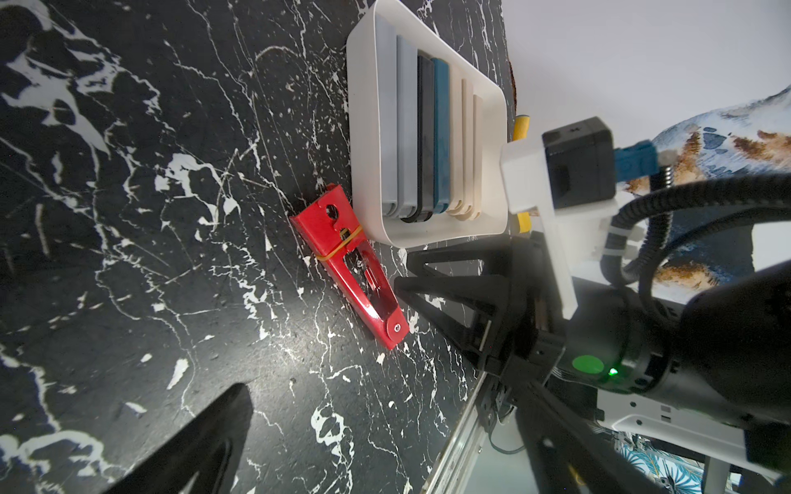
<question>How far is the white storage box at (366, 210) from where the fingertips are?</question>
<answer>~0.148 m.</answer>
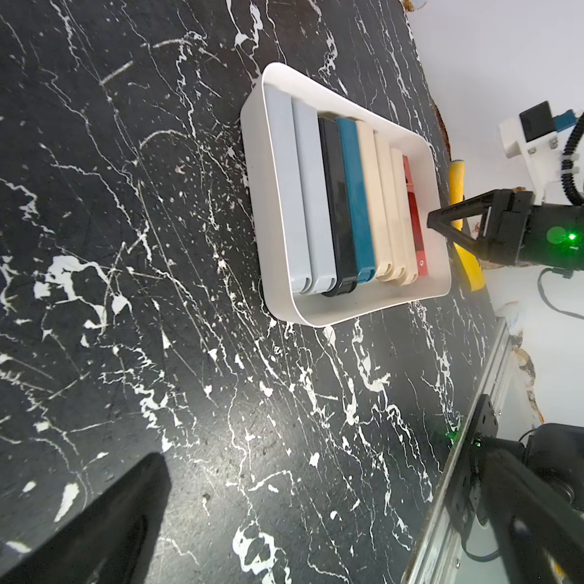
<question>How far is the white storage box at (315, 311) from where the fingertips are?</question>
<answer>~0.175 m.</answer>
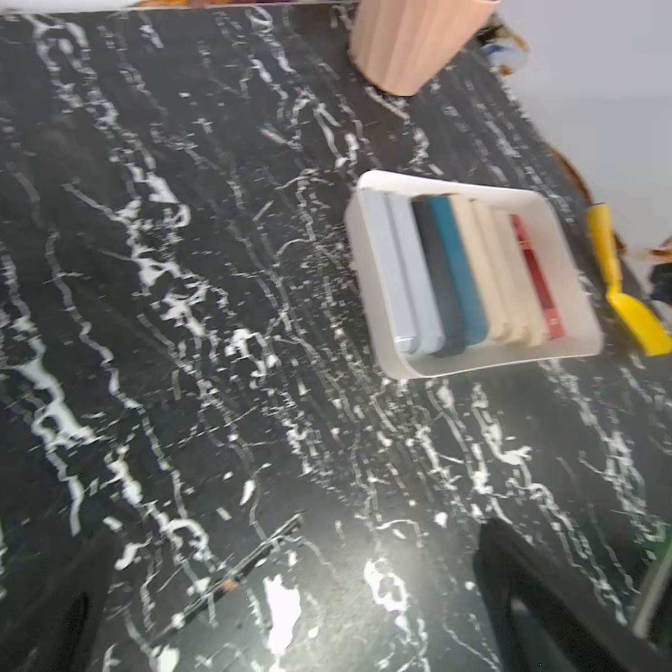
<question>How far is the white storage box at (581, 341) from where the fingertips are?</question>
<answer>~0.431 m.</answer>
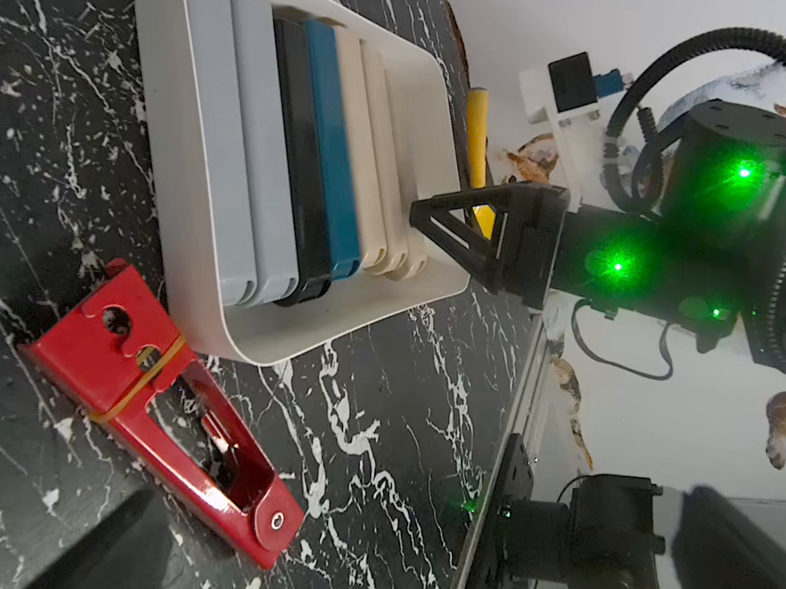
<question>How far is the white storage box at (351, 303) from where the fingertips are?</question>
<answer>~0.243 m.</answer>
